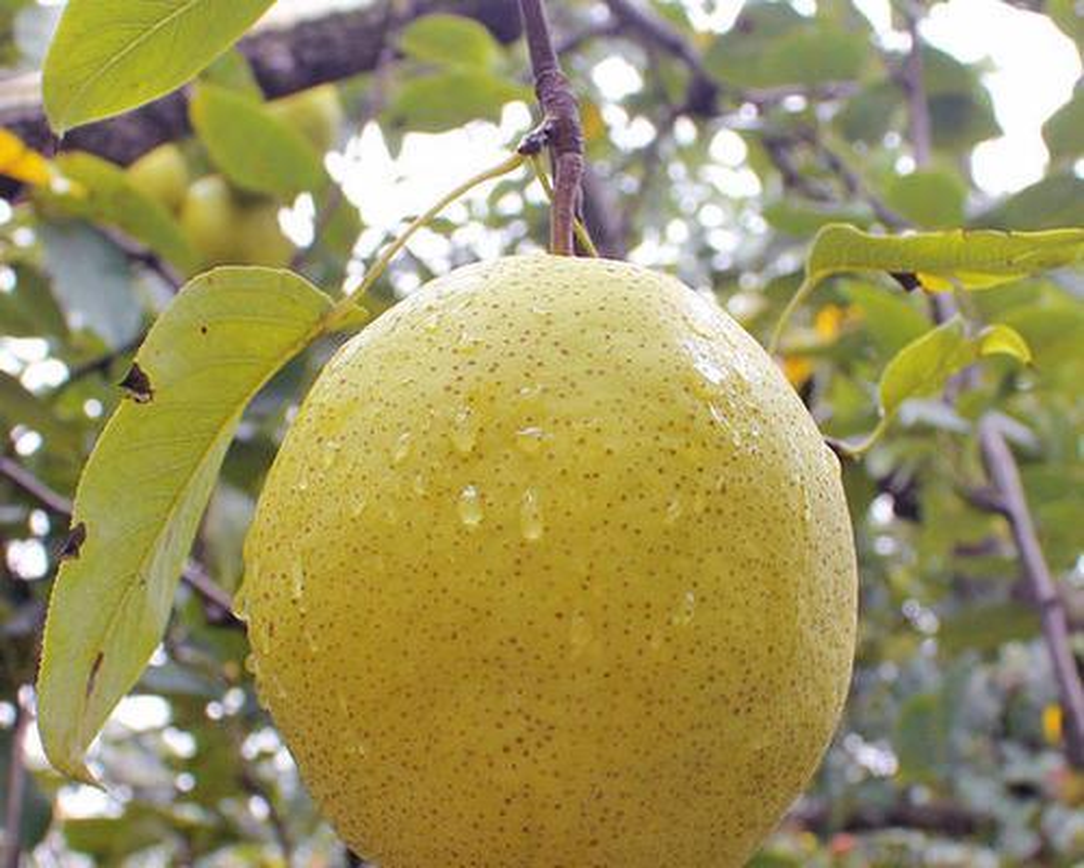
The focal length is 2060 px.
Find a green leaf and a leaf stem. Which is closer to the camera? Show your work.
Green leaf: at (159, 489), depth ≈ 29.6 cm
Leaf stem: at (790, 311), depth ≈ 33.0 cm
Comparison: 29.6 < 33.0
Closer to the camera: green leaf
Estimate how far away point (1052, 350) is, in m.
0.457
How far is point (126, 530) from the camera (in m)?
0.292
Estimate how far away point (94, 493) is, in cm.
28.7
